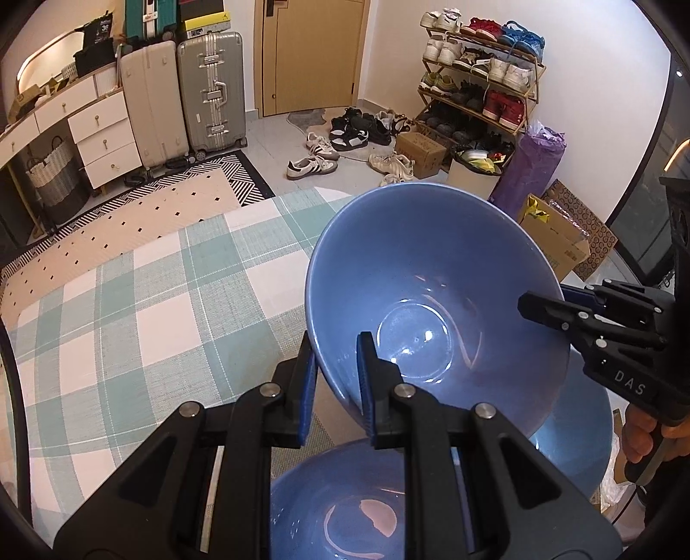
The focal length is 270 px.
Order the green-and-white checked tablecloth at (152, 301) and the surface at (403, 297) by distance to the camera: which is closest? The surface at (403, 297).
How far away does the surface at (461, 379) sit from the point where this was shot? Roughly 16.8 centimetres.
Give me the difference in range between the surface at (264, 141) and the surface at (465, 138), the first being farther. Roughly 34.2 centimetres.
dist the green-and-white checked tablecloth at (152, 301) to the surface at (240, 222)? Roughly 19.5 centimetres.
If I drew a straight line from the surface at (461, 379) to the surface at (264, 141), how long would it be? Roughly 203.0 centimetres.
Work out how far the surface at (240, 222) is from the camera's viewpoint. Roughly 41.7 centimetres.
Give the depth of the surface at (447, 209) relative to the camera. Roughly 15.9 centimetres.
